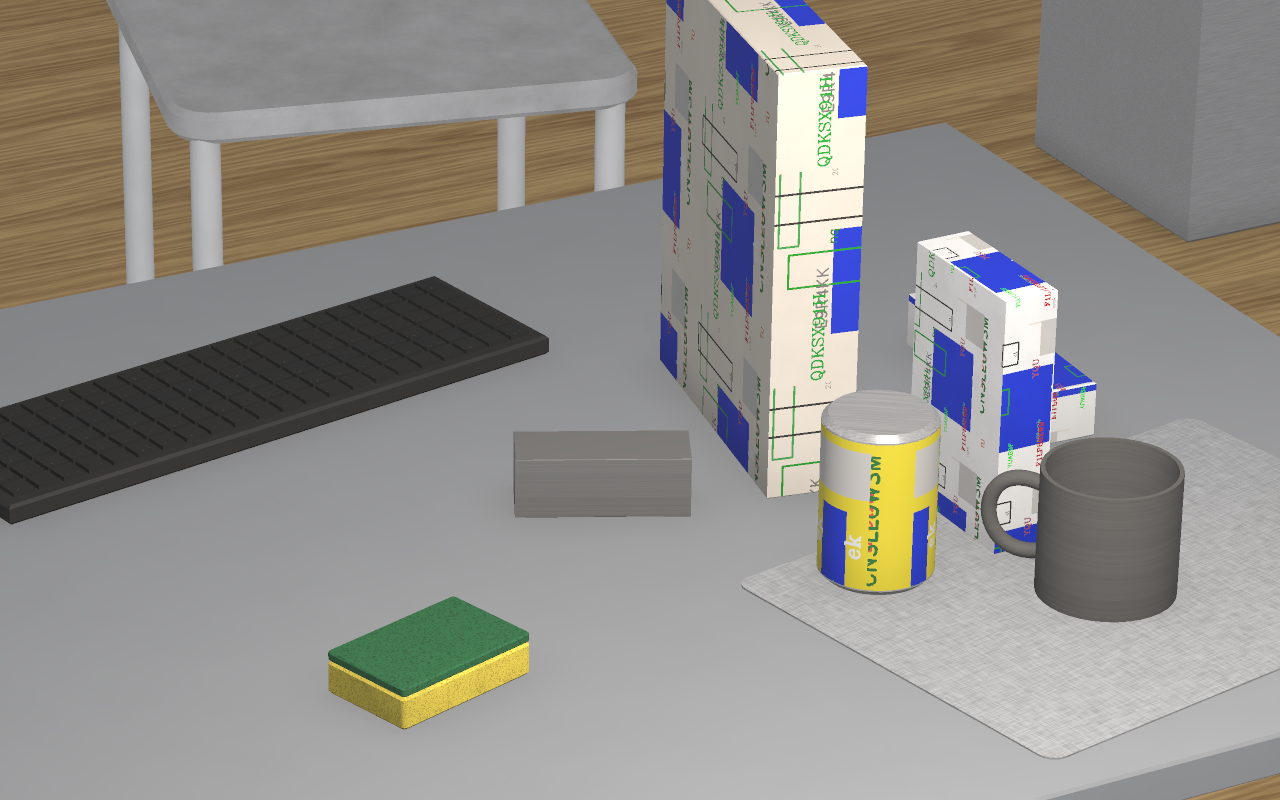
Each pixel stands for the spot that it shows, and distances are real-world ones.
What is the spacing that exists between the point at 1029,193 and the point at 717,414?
480 mm

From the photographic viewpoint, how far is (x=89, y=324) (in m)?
3.516

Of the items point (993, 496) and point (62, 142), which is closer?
point (993, 496)

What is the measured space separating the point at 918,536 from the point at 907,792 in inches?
9.99

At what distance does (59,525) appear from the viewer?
127.43 inches

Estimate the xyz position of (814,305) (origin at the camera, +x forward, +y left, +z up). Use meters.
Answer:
(3.236, -0.111, 0.060)

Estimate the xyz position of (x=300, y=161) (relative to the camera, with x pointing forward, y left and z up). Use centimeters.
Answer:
(568.9, 37.9, 26.6)

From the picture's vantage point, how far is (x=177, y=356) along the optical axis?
3.430 meters

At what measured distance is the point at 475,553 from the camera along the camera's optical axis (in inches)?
126.35

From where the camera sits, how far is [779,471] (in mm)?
3279

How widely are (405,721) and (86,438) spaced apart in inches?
16.54

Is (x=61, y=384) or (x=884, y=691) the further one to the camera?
(x=61, y=384)

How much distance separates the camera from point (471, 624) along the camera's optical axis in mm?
3062

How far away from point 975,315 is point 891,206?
55.6 cm

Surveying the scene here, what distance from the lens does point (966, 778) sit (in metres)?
2.958

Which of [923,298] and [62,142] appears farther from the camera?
[62,142]

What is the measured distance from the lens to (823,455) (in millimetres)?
3146
